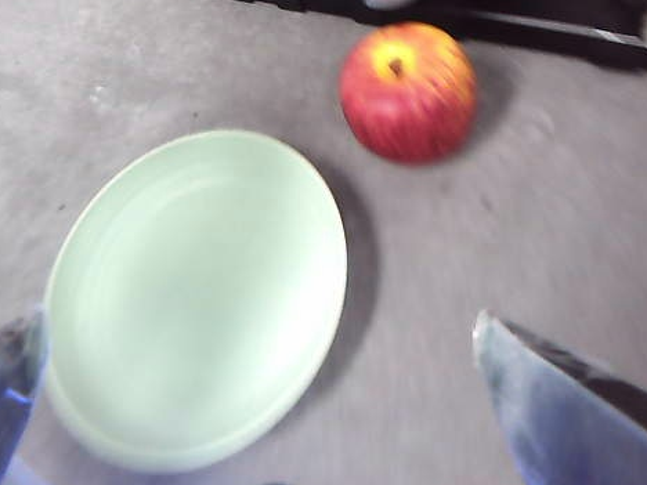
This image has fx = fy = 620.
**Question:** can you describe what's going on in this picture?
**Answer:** a pale green oval-looking plate and a red and yellow apple sit on a grey surface, with the plate empty and the apple beyond it to the right. the tips of a gripper poke in from the lower left and right edges, and there's something dark along the top.

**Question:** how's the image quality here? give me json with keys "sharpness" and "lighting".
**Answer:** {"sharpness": "somewhat blurry", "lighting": "bright, with soft shadows"}

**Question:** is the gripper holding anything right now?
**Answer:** no, it doesn't look like it's holding anything.

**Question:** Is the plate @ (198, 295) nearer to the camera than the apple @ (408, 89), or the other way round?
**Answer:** The apple.

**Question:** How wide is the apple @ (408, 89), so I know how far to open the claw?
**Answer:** 7.1 cm.

